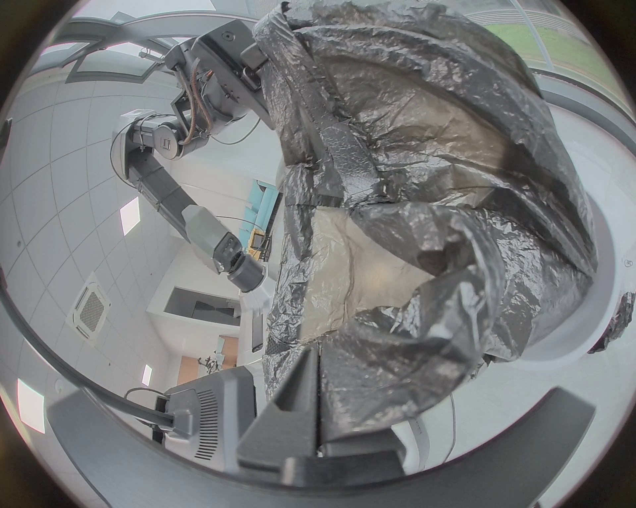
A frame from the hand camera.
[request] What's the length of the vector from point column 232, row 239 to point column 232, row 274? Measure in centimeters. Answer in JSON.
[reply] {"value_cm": 8.1}
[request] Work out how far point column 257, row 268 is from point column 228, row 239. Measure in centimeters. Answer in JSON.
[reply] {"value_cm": 9.5}
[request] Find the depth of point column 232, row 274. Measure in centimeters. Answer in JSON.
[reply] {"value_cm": 37.3}
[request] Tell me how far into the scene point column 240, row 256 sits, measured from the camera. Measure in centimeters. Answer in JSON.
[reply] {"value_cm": 38.8}
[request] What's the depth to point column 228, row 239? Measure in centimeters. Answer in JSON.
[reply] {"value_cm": 37.1}
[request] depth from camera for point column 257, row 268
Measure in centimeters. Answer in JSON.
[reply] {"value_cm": 40.1}
